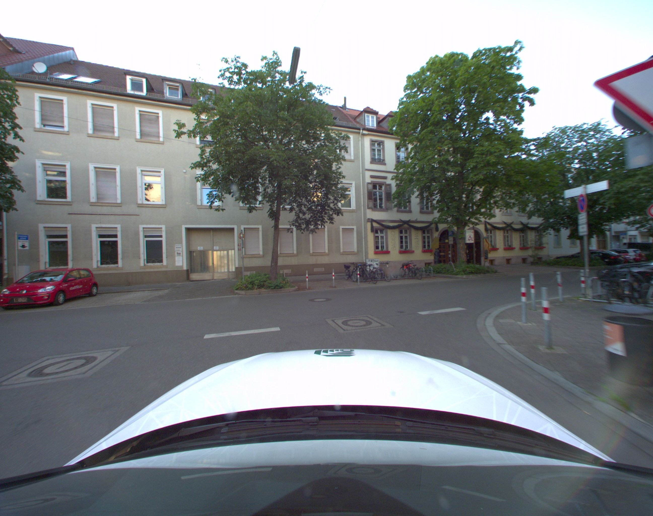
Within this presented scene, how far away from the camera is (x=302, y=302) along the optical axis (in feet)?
27.7

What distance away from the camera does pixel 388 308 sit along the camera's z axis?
273 inches

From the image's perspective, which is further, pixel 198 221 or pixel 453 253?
pixel 453 253

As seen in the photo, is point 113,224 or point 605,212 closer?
point 113,224

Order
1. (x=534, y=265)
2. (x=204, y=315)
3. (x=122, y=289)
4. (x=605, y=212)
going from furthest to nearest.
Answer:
(x=534, y=265) → (x=605, y=212) → (x=122, y=289) → (x=204, y=315)

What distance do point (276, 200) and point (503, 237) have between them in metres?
25.1

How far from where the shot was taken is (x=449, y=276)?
16.1m

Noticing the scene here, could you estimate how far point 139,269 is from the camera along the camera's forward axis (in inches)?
615

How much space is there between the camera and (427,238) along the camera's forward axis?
914 inches

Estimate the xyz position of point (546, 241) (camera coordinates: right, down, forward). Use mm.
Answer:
(24366, -1702, 27584)

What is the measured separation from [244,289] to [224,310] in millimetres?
4293

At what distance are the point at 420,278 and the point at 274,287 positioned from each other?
29.9 feet

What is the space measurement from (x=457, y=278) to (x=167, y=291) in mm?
16642

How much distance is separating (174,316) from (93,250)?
1311 centimetres

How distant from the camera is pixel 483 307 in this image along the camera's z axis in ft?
22.7

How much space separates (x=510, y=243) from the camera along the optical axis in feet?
85.5

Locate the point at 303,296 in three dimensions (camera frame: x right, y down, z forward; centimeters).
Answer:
(-111, 157, 986)

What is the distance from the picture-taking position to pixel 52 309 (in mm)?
9412

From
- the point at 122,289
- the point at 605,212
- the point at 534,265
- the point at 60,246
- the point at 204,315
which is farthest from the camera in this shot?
the point at 534,265

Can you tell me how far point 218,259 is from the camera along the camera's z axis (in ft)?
57.8

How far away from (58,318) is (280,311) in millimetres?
6857

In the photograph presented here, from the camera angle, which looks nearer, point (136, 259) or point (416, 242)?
point (136, 259)

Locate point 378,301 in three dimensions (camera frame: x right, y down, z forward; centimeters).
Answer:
(157, 148, 814)
